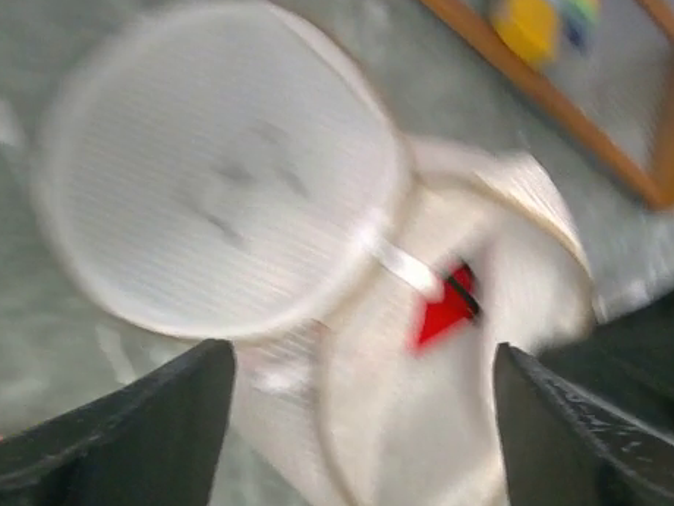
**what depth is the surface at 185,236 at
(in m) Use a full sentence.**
The estimated depth of the surface at 185,236 from the camera is 0.299 m.

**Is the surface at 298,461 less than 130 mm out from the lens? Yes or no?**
No.

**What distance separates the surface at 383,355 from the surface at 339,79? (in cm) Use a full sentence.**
The straight-line distance between the surface at 383,355 and the surface at 339,79 is 12.8 cm.

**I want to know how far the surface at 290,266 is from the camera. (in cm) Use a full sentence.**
The surface at 290,266 is at a depth of 28.3 cm.

